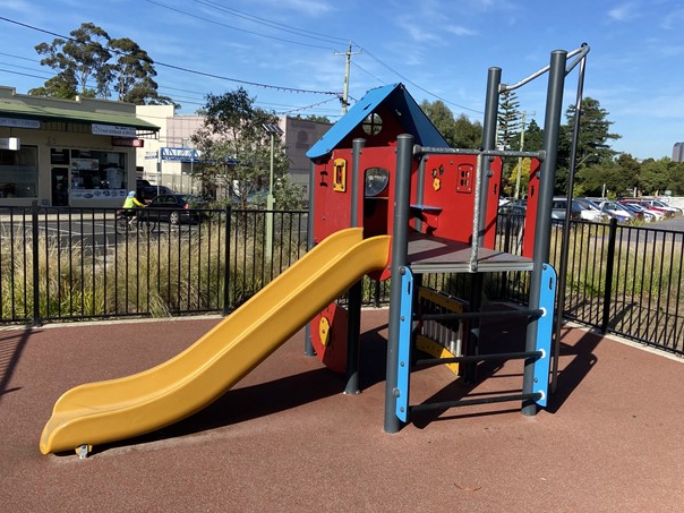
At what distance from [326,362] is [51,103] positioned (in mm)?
29619

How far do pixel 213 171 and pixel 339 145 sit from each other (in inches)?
352

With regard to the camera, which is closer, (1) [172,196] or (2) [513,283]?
(2) [513,283]

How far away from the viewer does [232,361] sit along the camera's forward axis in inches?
164

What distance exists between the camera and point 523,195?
49713 mm

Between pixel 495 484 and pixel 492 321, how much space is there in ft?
15.3

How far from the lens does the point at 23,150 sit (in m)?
27.2

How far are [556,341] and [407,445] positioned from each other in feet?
5.11

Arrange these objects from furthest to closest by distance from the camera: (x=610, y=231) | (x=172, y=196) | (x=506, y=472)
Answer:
(x=172, y=196) > (x=610, y=231) > (x=506, y=472)

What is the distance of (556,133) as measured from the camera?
4483mm

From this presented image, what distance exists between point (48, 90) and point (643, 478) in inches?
2685

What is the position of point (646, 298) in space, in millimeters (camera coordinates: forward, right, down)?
(9640, 5012, 690)

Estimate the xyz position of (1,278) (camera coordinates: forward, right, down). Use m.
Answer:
(7.42, -4.28, 0.27)

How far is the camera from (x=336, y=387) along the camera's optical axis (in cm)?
534

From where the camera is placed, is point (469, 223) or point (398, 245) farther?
point (469, 223)

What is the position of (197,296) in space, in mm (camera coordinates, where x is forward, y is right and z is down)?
(7946, -1950, 534)

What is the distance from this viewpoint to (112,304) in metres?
7.65

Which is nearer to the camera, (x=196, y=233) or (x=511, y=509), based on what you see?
(x=511, y=509)

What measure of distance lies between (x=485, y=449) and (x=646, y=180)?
85.9 metres

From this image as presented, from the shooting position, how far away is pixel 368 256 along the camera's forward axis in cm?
447

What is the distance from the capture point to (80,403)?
13.6ft

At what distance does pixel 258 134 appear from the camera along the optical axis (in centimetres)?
1479

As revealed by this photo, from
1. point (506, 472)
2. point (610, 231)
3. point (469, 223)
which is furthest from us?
point (610, 231)
